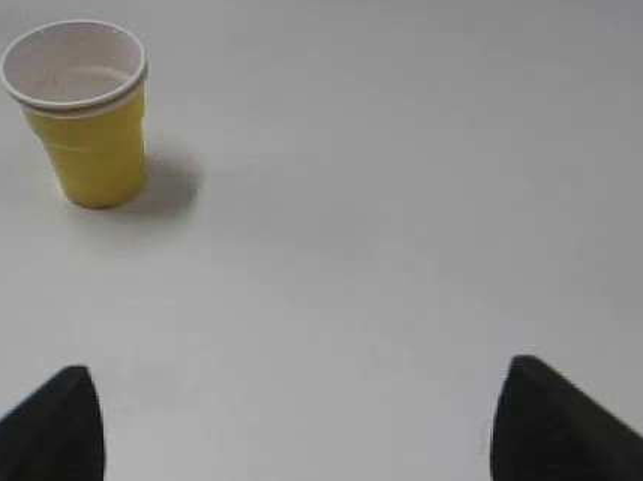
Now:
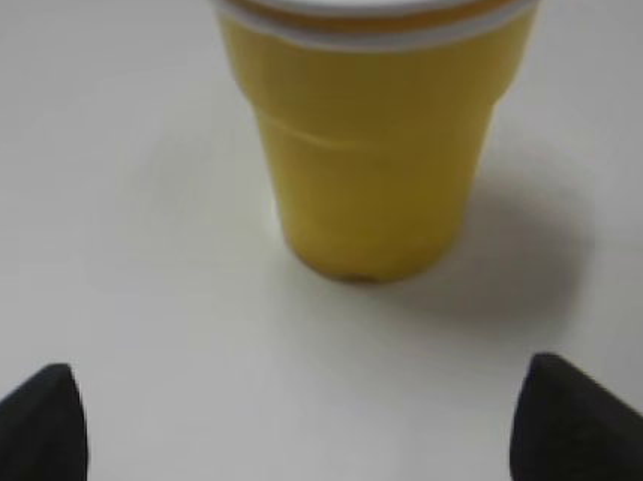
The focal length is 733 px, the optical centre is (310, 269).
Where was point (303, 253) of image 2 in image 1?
[76, 200]
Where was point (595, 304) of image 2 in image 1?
[204, 199]
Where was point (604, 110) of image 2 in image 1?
[205, 118]
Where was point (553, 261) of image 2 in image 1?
[187, 185]
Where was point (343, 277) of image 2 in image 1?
[98, 208]
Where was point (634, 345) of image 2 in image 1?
[219, 210]
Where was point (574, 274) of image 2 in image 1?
[195, 189]
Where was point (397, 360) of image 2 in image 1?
[126, 234]
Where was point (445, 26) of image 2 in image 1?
[105, 106]
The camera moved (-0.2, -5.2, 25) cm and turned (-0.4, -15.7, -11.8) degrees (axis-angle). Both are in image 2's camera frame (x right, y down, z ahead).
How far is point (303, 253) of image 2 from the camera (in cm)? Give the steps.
In image 1: (76, 200)
Lens distortion: small
Corrected for the turn = (76, 200) rotated by (0.4, 15.7, 11.8) degrees = (301, 174)
Disparity in y = 174 − 253 = -79 px
Pixels from centre = 174 − 269 = -95 px
Depth = (focal length × move down − pixels from centre × move ahead) ÷ disparity = (733 × (-5.2) − (-95) × 25) ÷ (-79) = (-3811.6 − (-2375)) ÷ (-79) = -1436.6 ÷ (-79) = 18.2 cm
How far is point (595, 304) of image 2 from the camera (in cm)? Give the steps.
In image 1: (204, 199)
Lens distortion: small
Corrected for the turn = (204, 199) rotated by (0.4, 15.7, 11.8) degrees = (422, 194)
Disparity in x = 422 − 595 = -173 px
Pixels from centre = 422 − 310 = 112 px
Depth = (focal length × move right − pixels from centre × move ahead) ÷ disparity = (733 × (-0.2) − 112 × 25) ÷ (-173) = (-146.6 − 2800) ÷ (-173) = -2946.6 ÷ (-173) = 17.0 cm
